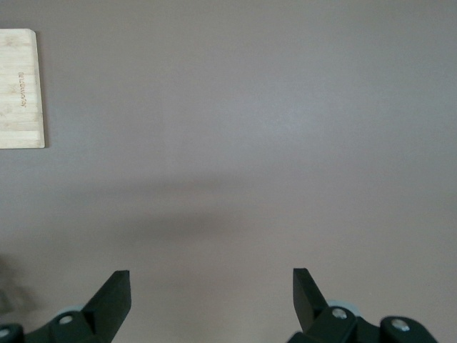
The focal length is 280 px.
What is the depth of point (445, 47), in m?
0.547
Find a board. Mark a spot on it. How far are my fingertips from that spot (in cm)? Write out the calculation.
Where the fingertips would meet: at (212, 273), depth ≈ 16.4 cm
Board: at (21, 110), depth ≈ 57.0 cm
Ahead = object depth - fingertip depth = 57.0 - 16.4 = 40.6 cm
Right of the fingertips ≈ -42.4 cm
Down from the fingertips ≈ -18.9 cm
Distance = √(ahead² + right² + down²) = √(40.6² + (-42.4)² + (-18.9)²) = 61.7 cm
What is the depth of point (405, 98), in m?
0.559
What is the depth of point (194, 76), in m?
0.566
